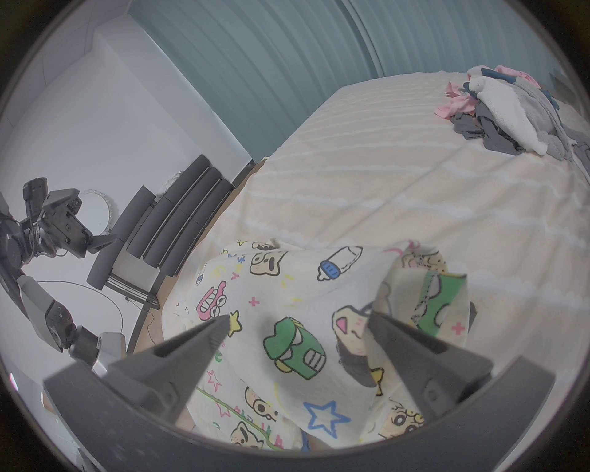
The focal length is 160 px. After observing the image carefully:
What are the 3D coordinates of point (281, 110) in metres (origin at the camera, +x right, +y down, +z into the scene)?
(-0.126, -1.192, 1.265)

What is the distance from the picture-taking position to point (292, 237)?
0.23 m

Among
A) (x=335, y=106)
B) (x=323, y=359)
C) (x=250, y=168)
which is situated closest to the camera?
(x=323, y=359)

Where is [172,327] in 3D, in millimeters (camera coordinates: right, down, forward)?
(-246, 184, 244)

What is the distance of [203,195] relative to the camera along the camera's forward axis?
1.52m

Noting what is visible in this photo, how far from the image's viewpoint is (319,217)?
226mm

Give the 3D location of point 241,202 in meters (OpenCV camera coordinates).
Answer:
(-0.141, -0.090, 0.402)

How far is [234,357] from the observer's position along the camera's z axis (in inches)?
4.02

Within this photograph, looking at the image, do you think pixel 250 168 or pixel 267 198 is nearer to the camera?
pixel 267 198

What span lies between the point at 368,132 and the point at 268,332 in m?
0.41

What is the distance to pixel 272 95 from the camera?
114.2cm

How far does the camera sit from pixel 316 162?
0.33m

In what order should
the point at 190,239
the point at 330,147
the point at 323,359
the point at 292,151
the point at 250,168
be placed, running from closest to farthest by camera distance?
the point at 323,359
the point at 330,147
the point at 292,151
the point at 190,239
the point at 250,168

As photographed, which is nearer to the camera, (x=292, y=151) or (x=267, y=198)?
(x=267, y=198)

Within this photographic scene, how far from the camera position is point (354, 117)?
389 millimetres

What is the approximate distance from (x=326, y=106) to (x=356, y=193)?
70.2cm

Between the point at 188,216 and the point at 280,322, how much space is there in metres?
1.69

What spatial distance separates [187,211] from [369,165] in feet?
5.45

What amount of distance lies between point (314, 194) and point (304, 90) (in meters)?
1.37

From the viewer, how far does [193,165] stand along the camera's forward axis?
1.39 metres

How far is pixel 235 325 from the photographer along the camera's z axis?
0.12m

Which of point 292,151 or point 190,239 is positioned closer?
point 292,151

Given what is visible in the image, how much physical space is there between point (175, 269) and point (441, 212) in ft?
5.88
